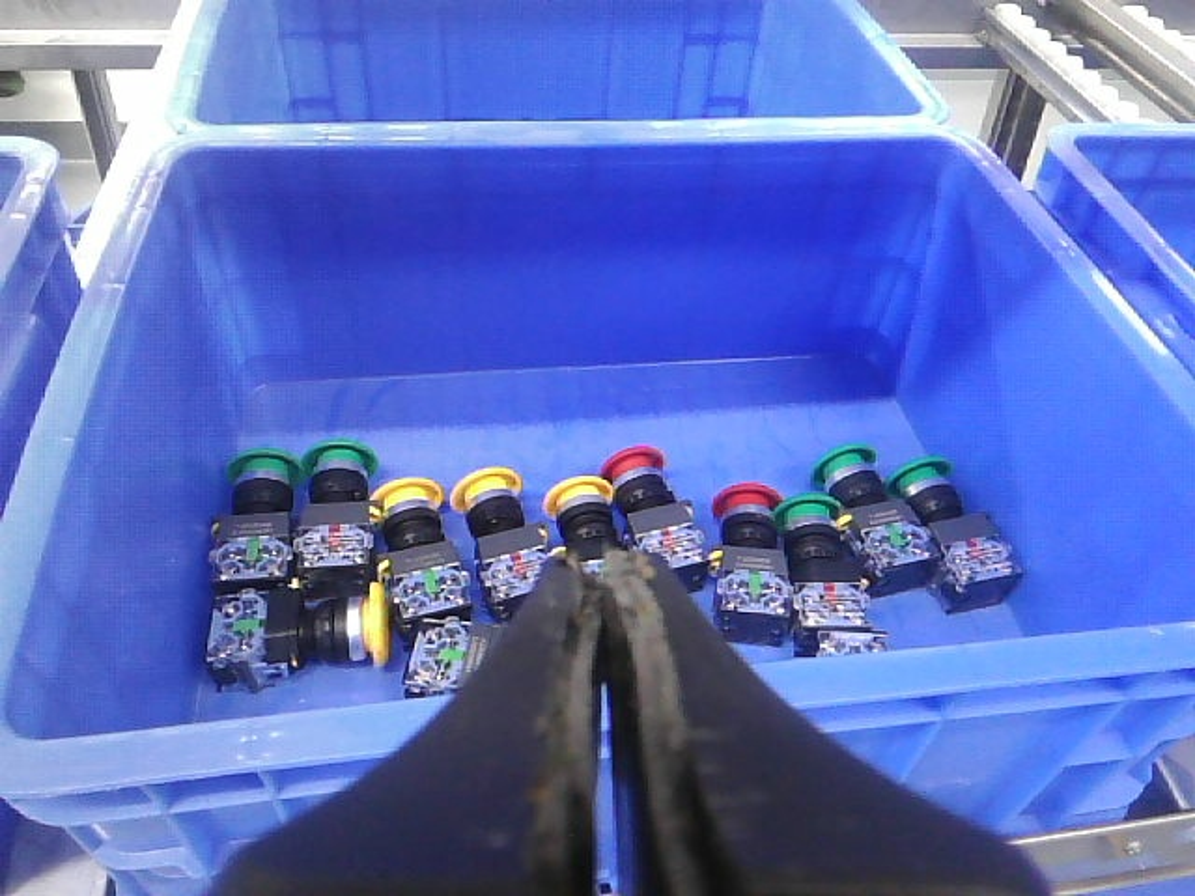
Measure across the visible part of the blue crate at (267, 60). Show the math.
Physical span ≈ 42.5 cm
Opposite edges: (183, 65), (910, 65)
Span in the image = 910 - 183 = 727 px
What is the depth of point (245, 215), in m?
0.47
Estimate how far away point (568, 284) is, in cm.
53.3
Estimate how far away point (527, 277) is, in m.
0.52
